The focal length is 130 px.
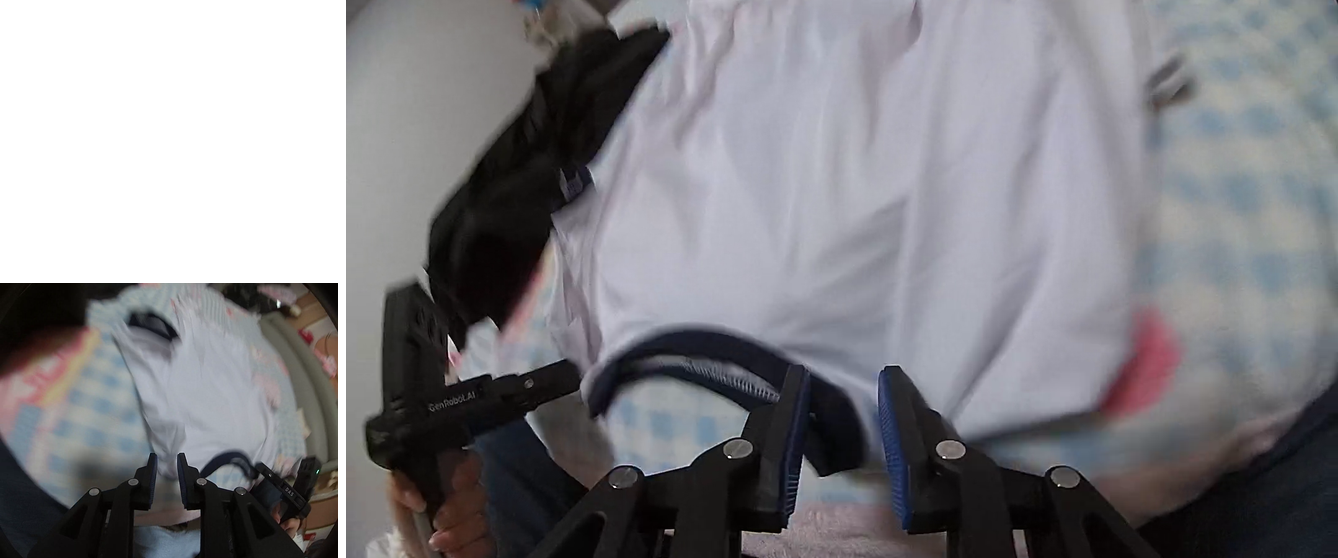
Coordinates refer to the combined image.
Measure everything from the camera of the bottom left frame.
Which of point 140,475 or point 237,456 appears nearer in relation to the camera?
point 140,475

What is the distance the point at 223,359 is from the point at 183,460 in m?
0.28

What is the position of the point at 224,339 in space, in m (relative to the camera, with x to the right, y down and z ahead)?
(0.199, -0.286, 0.344)

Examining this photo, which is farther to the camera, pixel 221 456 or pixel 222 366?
pixel 222 366

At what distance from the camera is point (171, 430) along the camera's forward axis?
0.447 feet

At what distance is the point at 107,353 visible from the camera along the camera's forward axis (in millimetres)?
114

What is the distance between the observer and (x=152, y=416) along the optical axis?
130 millimetres

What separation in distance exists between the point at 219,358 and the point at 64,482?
1.129 ft

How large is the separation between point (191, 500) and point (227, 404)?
0.614 feet

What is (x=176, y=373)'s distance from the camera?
0.17 m

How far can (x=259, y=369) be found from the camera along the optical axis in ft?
1.49

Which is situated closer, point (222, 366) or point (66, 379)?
point (66, 379)

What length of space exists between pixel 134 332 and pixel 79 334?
72 millimetres

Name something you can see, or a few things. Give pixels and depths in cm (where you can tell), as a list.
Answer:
- grey bed rail (296, 378)
- blue checked bed sheet (84, 420)
- white T-shirt (200, 388): 18.4 cm
- navy collar (223, 458): 17.2 cm

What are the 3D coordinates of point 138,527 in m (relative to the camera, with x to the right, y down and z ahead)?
(-0.030, 0.109, 0.102)

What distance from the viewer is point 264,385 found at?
0.40m

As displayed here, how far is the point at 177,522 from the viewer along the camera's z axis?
0.414 feet

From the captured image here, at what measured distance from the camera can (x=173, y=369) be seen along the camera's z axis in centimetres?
16.5
